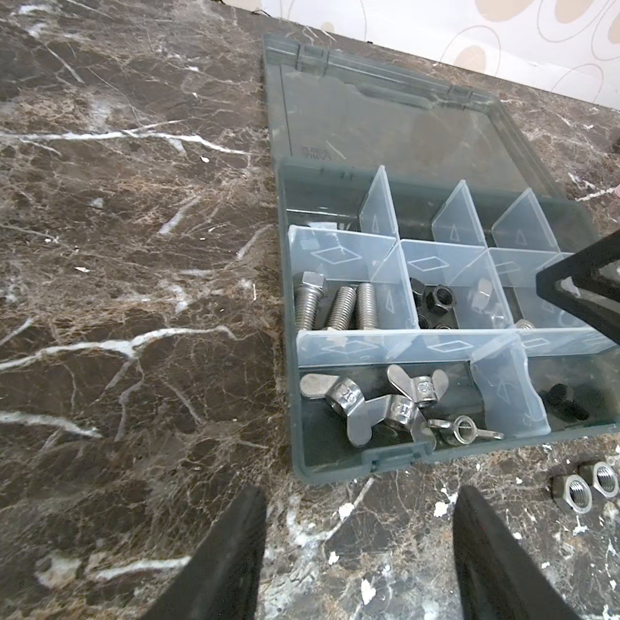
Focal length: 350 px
Which direction, as seen by the camera, would carry the silver nut located at <571, 489> toward the bolt located at <309, 282> rather than away from it: right or left?
left
Reading the photo row by row from the bottom, which of the bolt located at <309, 282> or the silver nut located at <571, 489> would you reach first?
the silver nut
To find the silver nut located at <571, 489> in a copy of this photo flipped top-to-bottom, should you look on the right or left?
right
